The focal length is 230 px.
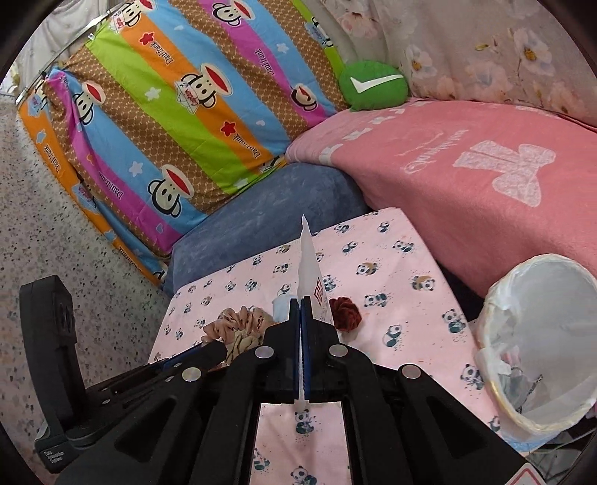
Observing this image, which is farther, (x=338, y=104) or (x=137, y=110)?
(x=338, y=104)

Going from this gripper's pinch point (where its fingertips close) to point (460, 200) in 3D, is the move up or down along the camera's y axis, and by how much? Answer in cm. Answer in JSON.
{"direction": "up", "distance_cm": 12.9}

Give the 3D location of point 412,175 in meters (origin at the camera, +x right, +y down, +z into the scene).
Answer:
(0.242, -0.162, 0.437)

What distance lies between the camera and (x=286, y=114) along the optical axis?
910 millimetres

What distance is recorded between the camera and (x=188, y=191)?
0.86 metres

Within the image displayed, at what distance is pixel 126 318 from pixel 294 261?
0.68m

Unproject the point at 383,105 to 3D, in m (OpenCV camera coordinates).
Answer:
(0.405, -0.705, 0.905)

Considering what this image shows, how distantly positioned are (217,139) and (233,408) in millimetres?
968

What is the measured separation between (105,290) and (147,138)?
1.949 feet

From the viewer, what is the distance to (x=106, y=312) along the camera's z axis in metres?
0.57

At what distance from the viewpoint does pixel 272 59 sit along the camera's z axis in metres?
0.75

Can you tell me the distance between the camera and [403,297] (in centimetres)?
29.9

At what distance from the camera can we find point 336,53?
86.3cm

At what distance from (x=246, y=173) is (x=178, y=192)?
0.31 metres

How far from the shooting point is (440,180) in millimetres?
375

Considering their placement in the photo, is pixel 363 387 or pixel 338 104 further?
pixel 338 104

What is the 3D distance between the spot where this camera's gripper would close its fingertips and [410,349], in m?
0.19

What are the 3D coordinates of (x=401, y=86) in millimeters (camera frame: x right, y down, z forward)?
(496, -805, 840)

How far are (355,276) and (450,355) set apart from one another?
201 millimetres

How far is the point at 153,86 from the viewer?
0.59m

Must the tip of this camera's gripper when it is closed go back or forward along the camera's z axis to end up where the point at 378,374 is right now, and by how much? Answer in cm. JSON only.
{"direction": "back", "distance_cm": 5.6}

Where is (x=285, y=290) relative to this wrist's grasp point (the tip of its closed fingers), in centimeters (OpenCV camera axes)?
(-2.7, 3.5, 28.8)

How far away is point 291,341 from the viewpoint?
9.2cm

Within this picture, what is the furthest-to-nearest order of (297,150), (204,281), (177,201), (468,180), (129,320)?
(297,150), (177,201), (129,320), (204,281), (468,180)

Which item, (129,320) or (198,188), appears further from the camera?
(198,188)

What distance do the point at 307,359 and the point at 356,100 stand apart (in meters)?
1.22

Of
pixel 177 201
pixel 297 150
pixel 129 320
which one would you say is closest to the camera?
pixel 129 320
